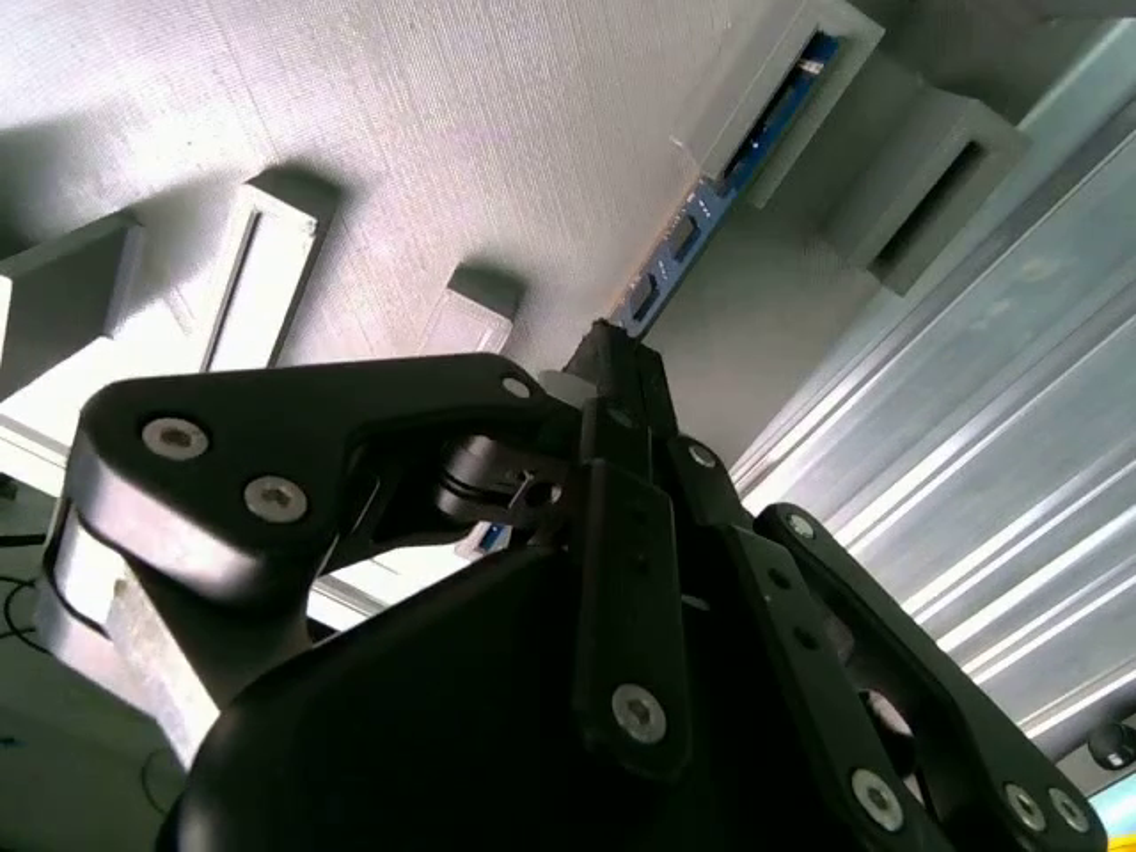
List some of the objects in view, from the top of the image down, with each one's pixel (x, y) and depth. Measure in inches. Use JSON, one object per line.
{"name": "gray plastic slotted block", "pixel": [760, 52], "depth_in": 5.5}
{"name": "gray plastic slotted block", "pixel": [950, 153], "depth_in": 5.2}
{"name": "gray plastic slotted block", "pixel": [279, 220], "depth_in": 6.0}
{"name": "gray plastic slotted block", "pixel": [55, 295], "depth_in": 5.9}

